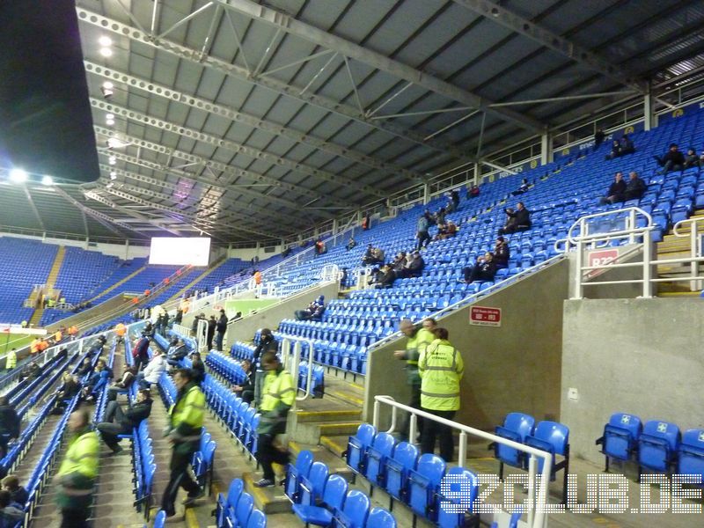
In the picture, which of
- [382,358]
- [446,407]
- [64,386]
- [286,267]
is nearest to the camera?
[446,407]

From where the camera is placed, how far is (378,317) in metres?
9.26

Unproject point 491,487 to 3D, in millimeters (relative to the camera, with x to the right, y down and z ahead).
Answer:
(1206, 1936, 3973)

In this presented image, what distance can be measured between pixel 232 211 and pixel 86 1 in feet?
61.0

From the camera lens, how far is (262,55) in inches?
492

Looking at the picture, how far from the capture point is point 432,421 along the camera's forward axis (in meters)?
4.58

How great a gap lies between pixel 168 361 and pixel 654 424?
9116 millimetres

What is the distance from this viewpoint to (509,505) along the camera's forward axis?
11.8 ft

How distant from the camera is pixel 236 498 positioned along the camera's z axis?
11.7 ft

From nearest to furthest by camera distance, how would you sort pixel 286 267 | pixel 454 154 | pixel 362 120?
pixel 362 120 → pixel 454 154 → pixel 286 267

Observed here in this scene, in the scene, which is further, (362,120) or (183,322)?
(183,322)

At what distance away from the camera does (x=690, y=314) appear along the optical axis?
4.65 m

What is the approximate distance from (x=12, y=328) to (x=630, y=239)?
27.9m

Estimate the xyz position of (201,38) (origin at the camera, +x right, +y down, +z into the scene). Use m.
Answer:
(-3.93, -5.91, 12.04)

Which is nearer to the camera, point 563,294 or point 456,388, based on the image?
point 456,388

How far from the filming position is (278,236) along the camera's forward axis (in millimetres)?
35062

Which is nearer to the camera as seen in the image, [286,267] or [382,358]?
[382,358]

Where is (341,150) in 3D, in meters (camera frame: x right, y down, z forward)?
(-0.44, -4.48, 18.22)

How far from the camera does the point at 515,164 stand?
56.5ft

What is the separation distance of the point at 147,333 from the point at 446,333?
1582 centimetres

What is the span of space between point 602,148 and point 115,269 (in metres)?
35.8

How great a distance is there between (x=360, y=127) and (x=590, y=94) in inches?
289

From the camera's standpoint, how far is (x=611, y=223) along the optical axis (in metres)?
6.97
